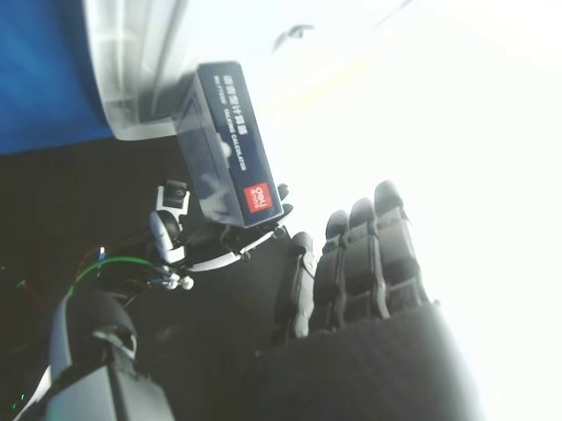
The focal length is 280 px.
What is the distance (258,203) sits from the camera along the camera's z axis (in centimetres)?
22.4

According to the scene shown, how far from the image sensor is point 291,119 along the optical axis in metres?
0.434

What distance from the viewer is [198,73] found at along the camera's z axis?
0.197 meters

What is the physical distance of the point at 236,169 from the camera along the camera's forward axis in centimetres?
21.4
